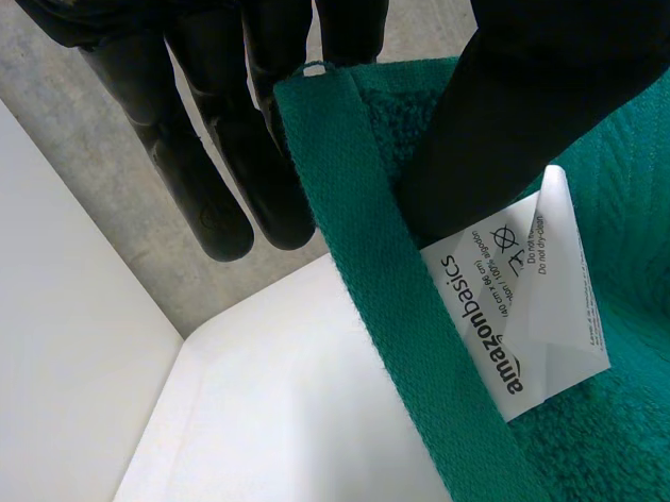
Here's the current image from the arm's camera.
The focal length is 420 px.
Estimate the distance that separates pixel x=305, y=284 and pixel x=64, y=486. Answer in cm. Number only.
33.0
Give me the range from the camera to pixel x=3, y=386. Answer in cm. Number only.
33.0
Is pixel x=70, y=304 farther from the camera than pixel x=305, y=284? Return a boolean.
false
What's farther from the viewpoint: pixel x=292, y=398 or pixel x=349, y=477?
pixel x=292, y=398
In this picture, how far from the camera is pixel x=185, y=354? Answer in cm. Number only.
56.9
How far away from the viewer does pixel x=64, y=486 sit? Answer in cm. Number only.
32.7
